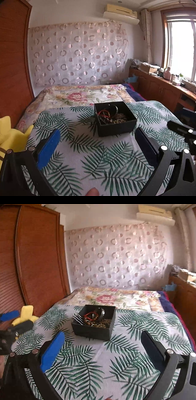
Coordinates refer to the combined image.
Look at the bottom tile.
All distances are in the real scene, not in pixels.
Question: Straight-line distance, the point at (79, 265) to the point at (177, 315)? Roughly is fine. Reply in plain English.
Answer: Looks like 7 feet.

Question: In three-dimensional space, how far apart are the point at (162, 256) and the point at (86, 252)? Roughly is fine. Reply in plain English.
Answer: 6 feet or so.

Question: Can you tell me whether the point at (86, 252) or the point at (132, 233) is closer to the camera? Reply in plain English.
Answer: The closer one is the point at (132, 233).

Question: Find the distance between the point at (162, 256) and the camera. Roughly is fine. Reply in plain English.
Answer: Estimated at 5 feet.

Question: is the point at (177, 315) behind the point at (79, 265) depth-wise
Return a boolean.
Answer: False

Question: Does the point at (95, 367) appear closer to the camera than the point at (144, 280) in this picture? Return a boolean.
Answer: True

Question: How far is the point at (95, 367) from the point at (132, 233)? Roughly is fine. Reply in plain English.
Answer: roughly 7 feet

